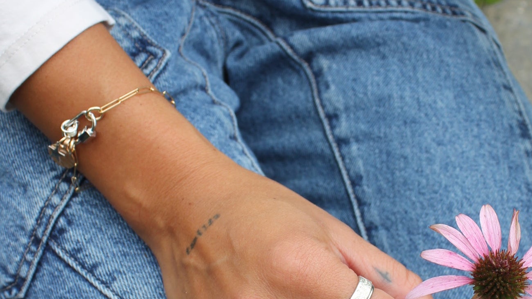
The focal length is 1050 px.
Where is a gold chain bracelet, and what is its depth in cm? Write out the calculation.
Location: (88, 130)
Edges: (54, 160), (153, 85)
Size in the image = sqrt((153 - 54)**2 + (160 - 85)**2) = 124 px
True size ~ 5.9 cm
Distance = focal length * true size / size in the image = 1050 * 5.9 / 124 = 50.0 cm
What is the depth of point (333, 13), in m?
0.621
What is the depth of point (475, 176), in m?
0.594
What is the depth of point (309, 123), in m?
0.613
